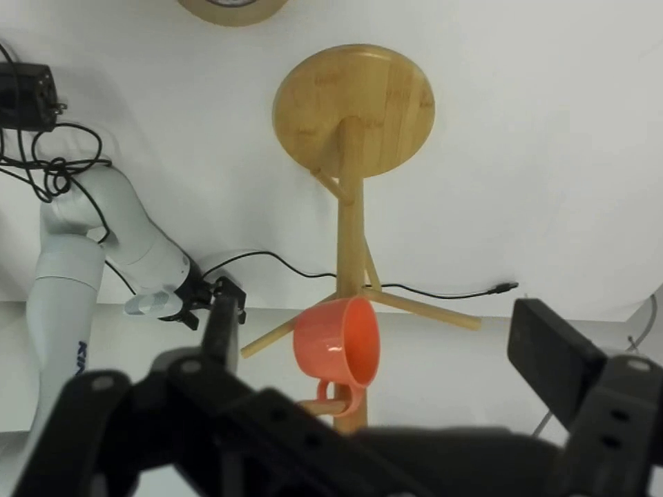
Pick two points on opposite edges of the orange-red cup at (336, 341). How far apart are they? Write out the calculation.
Real span ≈ 7.1 cm
Endpoints: (327, 302), (352, 411)
Apparent span = √((352 - 327)² + (411 - 302)²) = 112 px
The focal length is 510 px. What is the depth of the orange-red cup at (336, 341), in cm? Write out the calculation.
Depth = focal length × real span / apparent span = 510 × 7.1 / 112 = 32.3 cm
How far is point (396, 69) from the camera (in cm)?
47.5
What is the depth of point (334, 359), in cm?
31.4
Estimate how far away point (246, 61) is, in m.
0.494
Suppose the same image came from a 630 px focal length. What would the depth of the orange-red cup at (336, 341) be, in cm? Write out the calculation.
Depth = focal length × real span / apparent span = 630 × 7.1 / 112 = 39.9 cm
